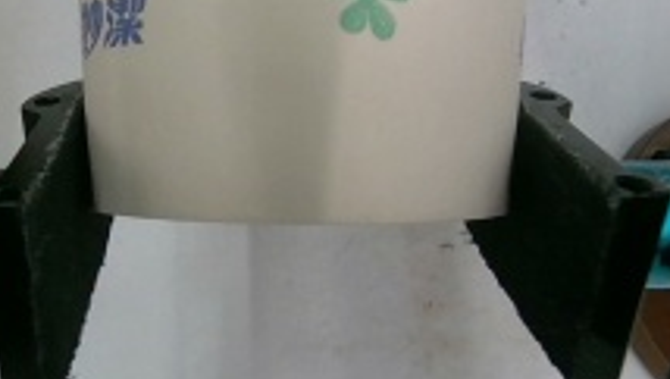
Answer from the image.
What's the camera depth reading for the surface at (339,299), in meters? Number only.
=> 0.203
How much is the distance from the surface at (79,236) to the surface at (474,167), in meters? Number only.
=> 0.047
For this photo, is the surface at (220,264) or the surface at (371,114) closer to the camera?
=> surface at (371,114)
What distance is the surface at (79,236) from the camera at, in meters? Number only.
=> 0.081
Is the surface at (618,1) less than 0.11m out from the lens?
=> no
